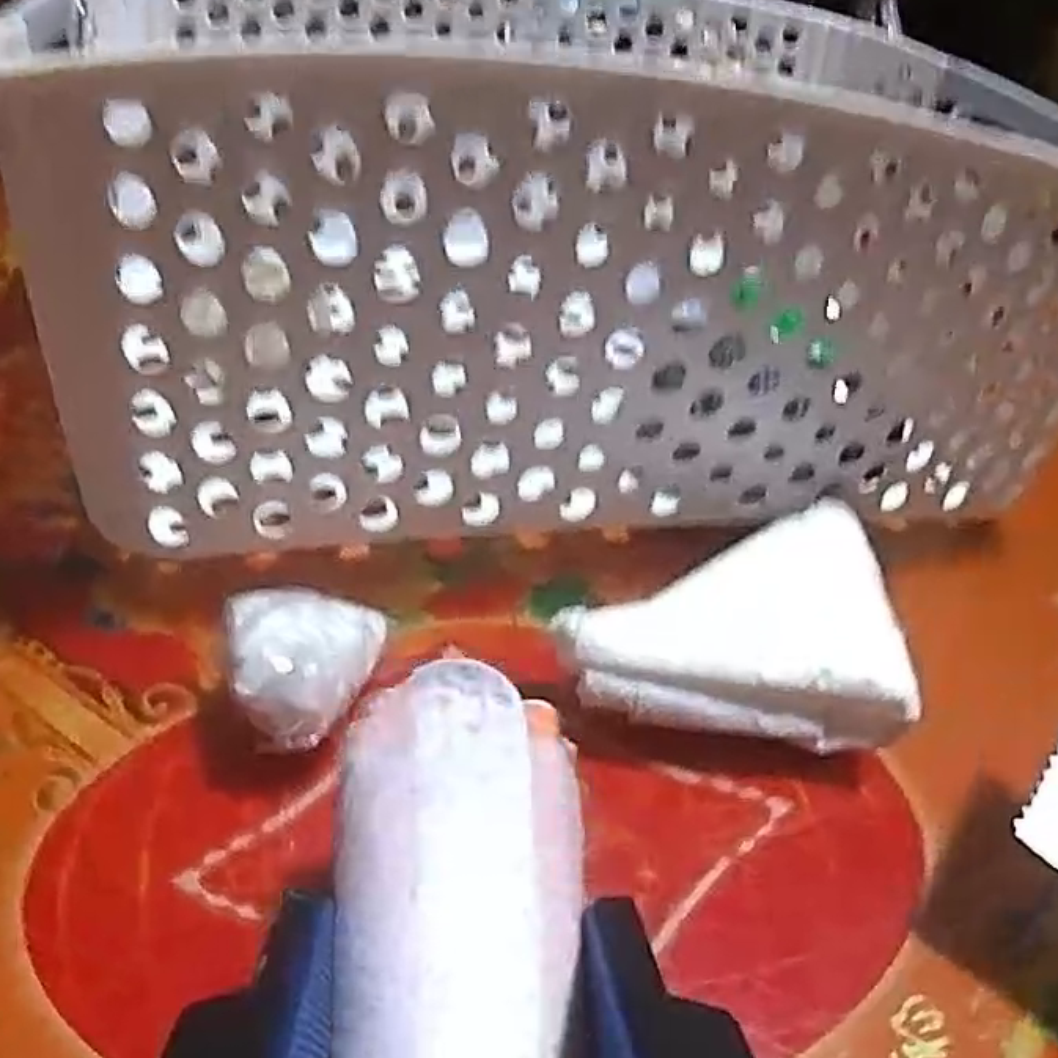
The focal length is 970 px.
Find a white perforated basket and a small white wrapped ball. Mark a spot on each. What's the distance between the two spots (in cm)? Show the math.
White perforated basket: at (562, 261), depth ≈ 16.5 cm
Small white wrapped ball: at (294, 662), depth ≈ 17.3 cm
Difference across the image ≈ 8.7 cm
Depth difference = 17.3 − 16.5 = 0.8 cm
Straight-line distance = √(difference across the image² + depth difference²) = √(8.7² + 0.8²) = 8.7 cm
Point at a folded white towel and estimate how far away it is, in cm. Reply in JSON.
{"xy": [758, 646], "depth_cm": 18.6}
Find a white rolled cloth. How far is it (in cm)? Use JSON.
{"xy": [455, 922], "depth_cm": 11.2}
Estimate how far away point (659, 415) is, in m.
0.20
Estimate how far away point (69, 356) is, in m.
0.17
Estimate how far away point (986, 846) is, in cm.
18.9
